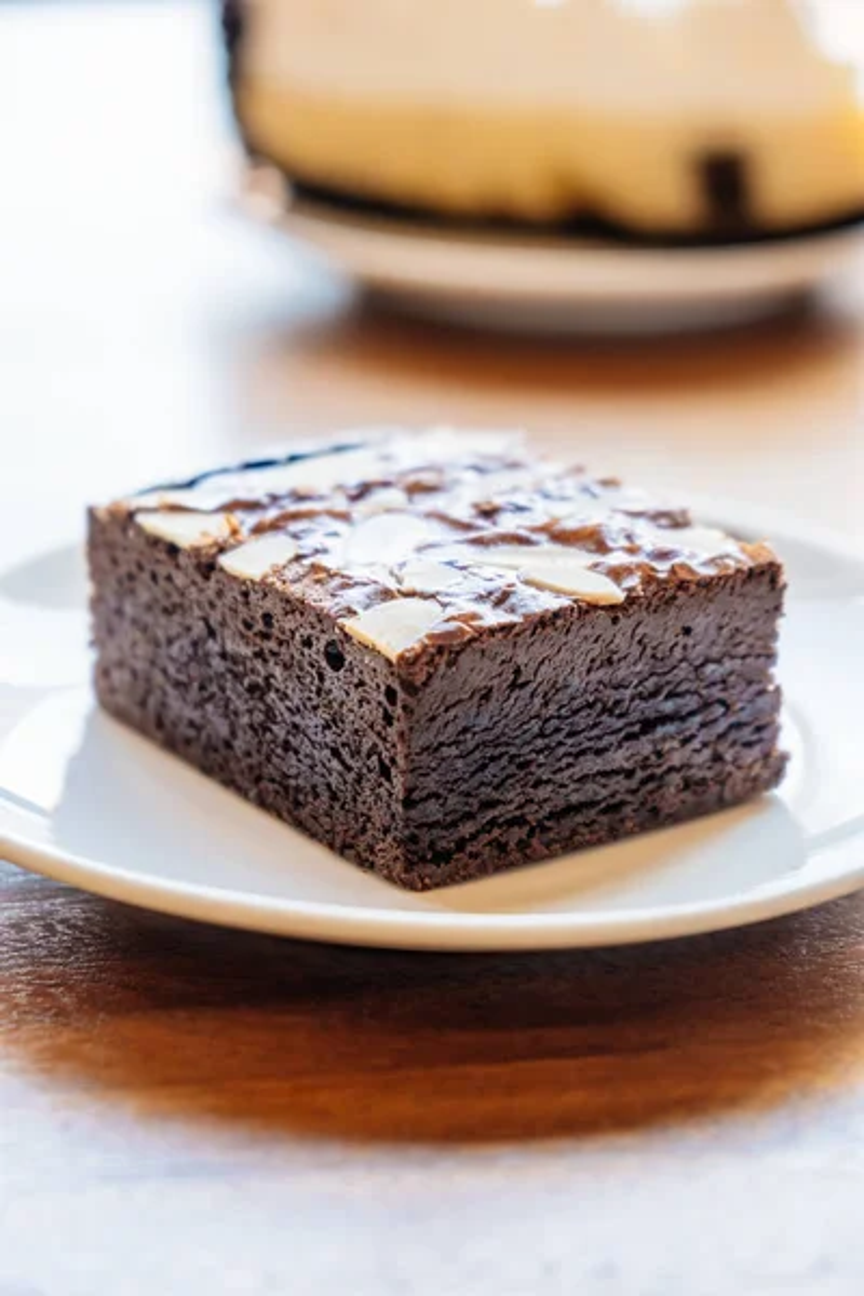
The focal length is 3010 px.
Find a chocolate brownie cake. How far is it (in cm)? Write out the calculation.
Pixel: (439, 651)
Edges: (96, 599), (776, 696)
Span in the image = √((776 - 96)² + (696 - 599)²) = 687 px
Real span ≈ 8.3 cm
Depth = focal length · real span / span in the image = 3010 · 8.3 / 687 = 36.4 cm
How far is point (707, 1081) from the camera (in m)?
0.318
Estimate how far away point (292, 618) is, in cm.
35.7
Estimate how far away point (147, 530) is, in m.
0.378
